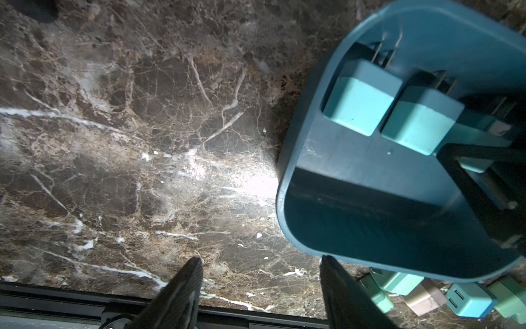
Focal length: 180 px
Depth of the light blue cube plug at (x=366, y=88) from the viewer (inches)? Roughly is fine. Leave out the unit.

5

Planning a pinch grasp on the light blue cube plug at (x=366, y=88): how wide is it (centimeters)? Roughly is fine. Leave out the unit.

5

